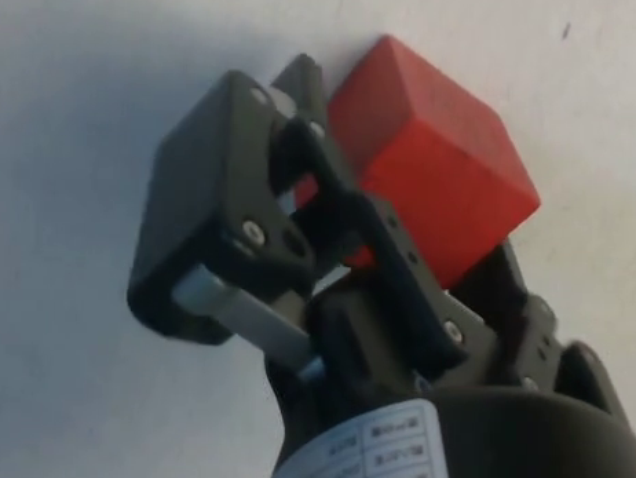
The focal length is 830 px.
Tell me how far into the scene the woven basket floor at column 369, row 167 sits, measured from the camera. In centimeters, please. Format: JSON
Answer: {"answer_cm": null}
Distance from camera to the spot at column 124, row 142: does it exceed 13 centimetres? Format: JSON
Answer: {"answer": true}
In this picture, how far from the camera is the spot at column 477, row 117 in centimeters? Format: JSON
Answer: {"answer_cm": 25.4}
